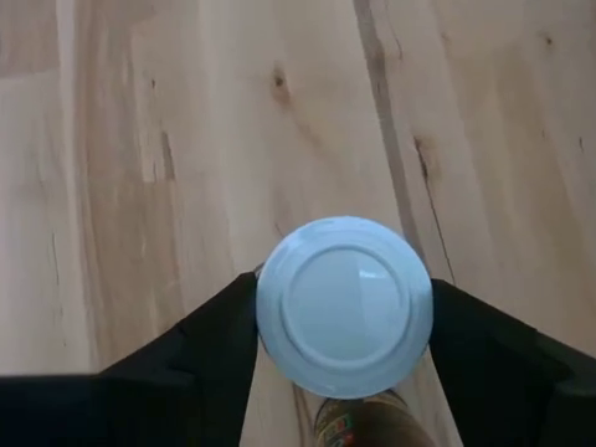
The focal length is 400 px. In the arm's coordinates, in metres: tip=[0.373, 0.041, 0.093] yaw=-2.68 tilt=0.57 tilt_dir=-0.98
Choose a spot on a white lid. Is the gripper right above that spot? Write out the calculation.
White lid: pixel (345, 289)
Where the gripper would land: (345, 295)
Error right in the image ≈ 0.000 m
Error up in the image ≈ 0.001 m
Image right, in the arm's axes = (cos(yaw), sin(yaw)) = (cos(-2.68), sin(-2.68)) = (-0.895, -0.445)
Image up, in the arm's axes = (-sin(yaw), cos(yaw)) = (0.445, -0.895)
Move = error right × image right + error up × image up = 0.000 × (-0.895, -0.445) + 0.001 × (0.445, -0.895) = (0.000, -0.001) m
Target = tip + move = (0.373, 0.041) + (0.000, -0.001) = (0.373, 0.040) m
Distance to move = √(0.000² + (-0.001)²) = 0.001 m
Lined up (within 0.02 m)? 0.001 < 0.02, so yes
